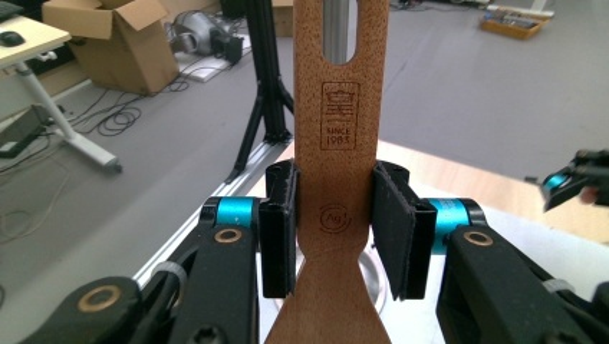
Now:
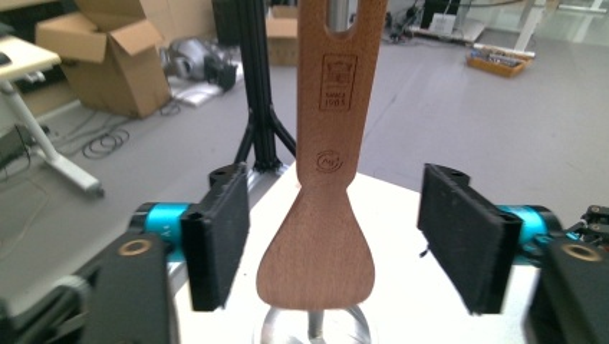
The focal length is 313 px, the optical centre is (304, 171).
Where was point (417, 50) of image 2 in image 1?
[427, 15]
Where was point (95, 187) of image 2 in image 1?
[112, 163]
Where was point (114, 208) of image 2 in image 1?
[132, 182]
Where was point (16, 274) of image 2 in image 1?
[49, 244]
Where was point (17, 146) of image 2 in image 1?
[36, 126]
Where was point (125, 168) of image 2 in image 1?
[140, 144]
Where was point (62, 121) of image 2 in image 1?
[75, 100]
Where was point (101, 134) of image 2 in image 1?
[114, 111]
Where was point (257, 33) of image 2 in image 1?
[263, 2]
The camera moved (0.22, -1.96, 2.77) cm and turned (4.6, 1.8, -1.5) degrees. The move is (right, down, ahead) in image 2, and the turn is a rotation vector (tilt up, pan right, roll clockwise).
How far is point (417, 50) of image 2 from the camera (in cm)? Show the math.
Same point in image 1: (427, 15)
Lens distortion: small
Corrected for the turn = (427, 15) rotated by (-4.6, -1.8, 1.5) degrees = (415, 50)
Disparity in x = 415 − 417 = -2 px, too small to triangulate
Estimated depth ≈ 287.9 cm
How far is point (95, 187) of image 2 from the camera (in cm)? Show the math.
Same point in image 1: (112, 163)
Lens distortion: small
Corrected for the turn = (112, 163) rotated by (-4.6, -1.8, 1.5) degrees = (98, 183)
Disparity in y = 183 − 187 = -4 px, too small to triangulate
Estimated depth ≈ 141.3 cm
